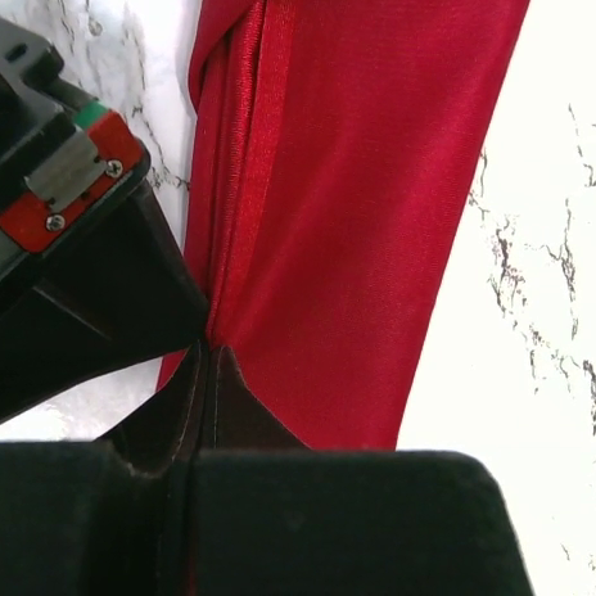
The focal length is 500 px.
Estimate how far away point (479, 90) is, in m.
0.144
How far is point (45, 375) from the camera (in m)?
0.106
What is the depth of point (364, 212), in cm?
15.2
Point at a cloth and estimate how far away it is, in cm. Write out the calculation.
Location: (343, 94)
Edges: (195, 145), (457, 224)
Size in pixels = sqrt((457 - 195)^2 + (224 - 145)^2) = 274 px
Actual size ≈ 8.4 cm
Depth = focal length * actual size / size in pixels = 500 * 8.4 / 274 = 15.3 cm
